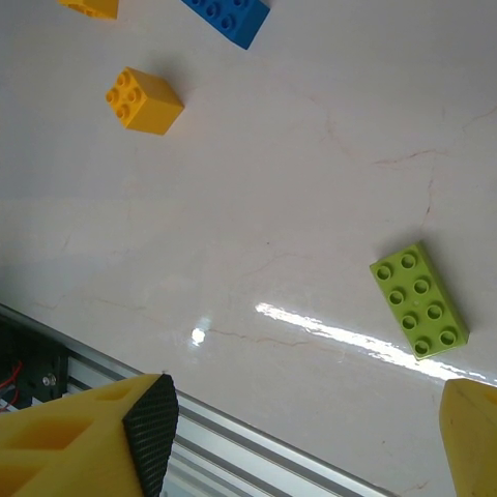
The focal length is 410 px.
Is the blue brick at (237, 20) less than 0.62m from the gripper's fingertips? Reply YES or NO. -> YES.
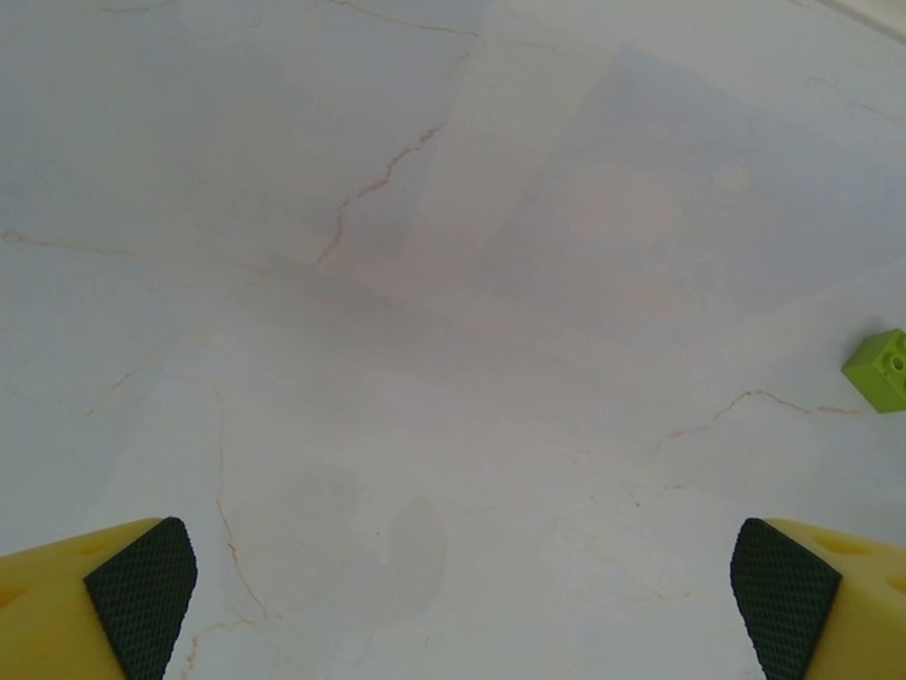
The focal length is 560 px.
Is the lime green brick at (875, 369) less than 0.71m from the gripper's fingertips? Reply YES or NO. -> YES.
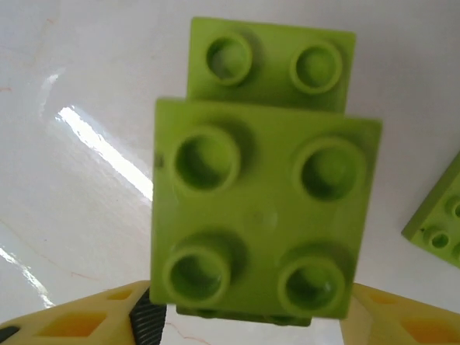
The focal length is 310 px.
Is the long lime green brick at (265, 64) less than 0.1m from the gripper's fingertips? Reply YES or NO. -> YES.
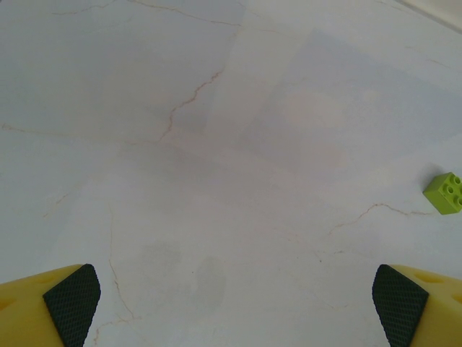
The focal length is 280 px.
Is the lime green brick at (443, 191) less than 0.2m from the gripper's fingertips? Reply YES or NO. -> NO.
